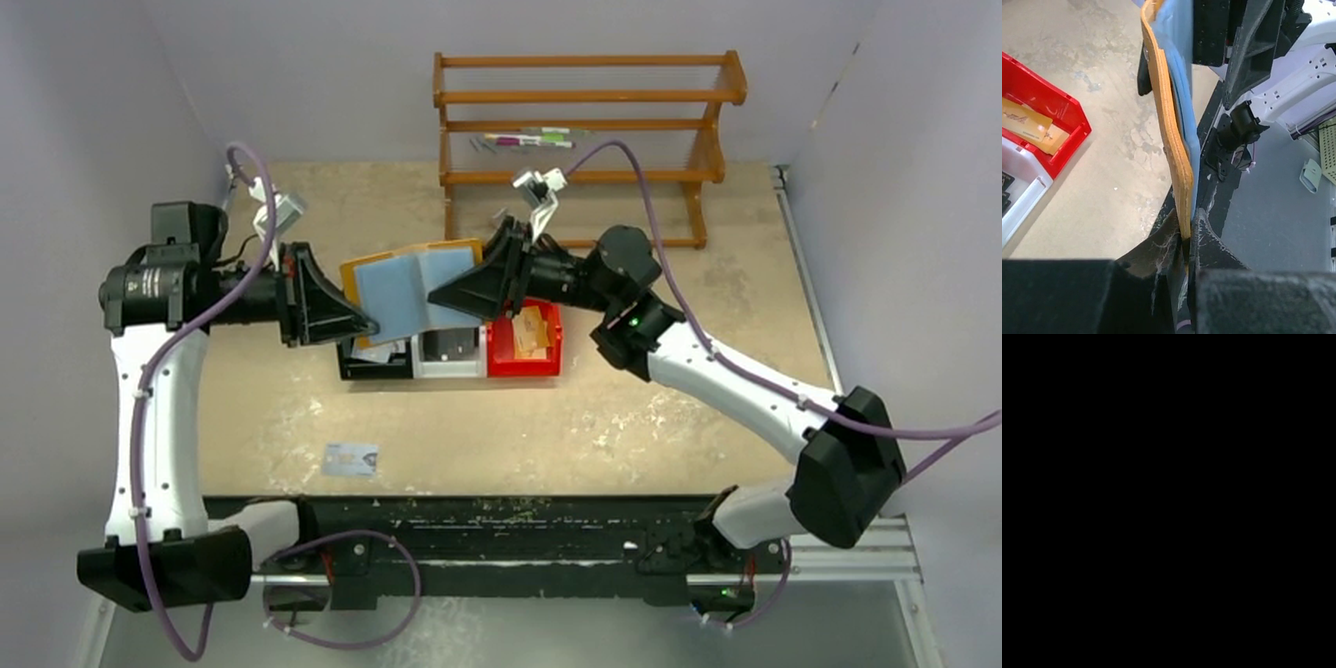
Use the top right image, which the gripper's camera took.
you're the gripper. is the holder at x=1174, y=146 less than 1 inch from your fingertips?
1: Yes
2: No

2

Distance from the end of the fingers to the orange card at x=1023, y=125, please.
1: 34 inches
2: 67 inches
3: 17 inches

3

